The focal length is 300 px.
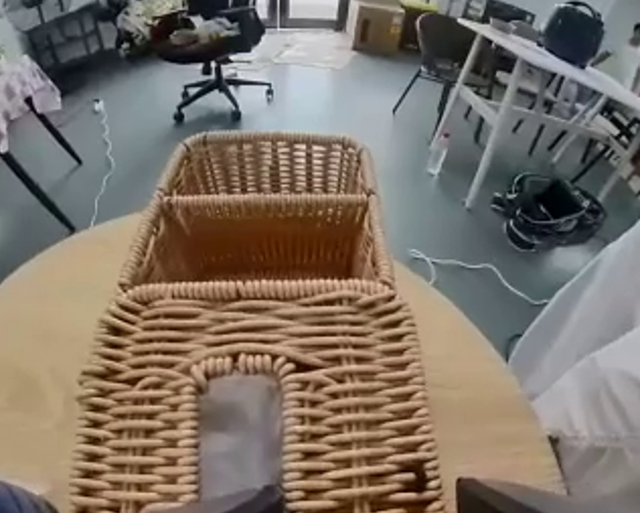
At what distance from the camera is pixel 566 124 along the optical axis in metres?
1.274

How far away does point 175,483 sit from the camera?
0.259 feet

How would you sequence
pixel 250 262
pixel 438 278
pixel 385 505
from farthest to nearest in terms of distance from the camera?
1. pixel 438 278
2. pixel 250 262
3. pixel 385 505

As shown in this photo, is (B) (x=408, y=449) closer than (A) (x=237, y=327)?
Yes

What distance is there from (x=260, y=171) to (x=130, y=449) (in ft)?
0.621

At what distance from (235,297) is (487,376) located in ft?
0.629

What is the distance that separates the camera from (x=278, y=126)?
181.2 centimetres

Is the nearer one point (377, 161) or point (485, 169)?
point (485, 169)

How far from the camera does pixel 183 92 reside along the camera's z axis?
6.891 ft

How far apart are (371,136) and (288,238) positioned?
1.742 m

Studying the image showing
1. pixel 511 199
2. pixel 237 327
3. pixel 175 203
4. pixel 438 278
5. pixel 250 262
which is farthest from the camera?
pixel 511 199

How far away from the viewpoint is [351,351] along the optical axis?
0.111m

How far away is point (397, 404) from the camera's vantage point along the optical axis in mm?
98

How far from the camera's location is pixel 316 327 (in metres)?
0.118

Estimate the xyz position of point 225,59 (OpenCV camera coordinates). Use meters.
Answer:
(-0.604, -1.249, 1.852)

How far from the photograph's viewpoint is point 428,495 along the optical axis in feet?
0.246

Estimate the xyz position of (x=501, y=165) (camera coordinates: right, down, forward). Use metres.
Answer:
(1.074, -0.604, 1.693)

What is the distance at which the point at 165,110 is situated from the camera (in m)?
2.013

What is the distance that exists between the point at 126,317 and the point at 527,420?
26.2 centimetres

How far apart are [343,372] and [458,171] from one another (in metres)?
1.749

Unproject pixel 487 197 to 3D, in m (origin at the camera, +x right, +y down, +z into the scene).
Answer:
(0.843, -0.335, 1.458)

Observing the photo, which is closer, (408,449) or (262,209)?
(408,449)

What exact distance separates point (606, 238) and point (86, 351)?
7.153 feet
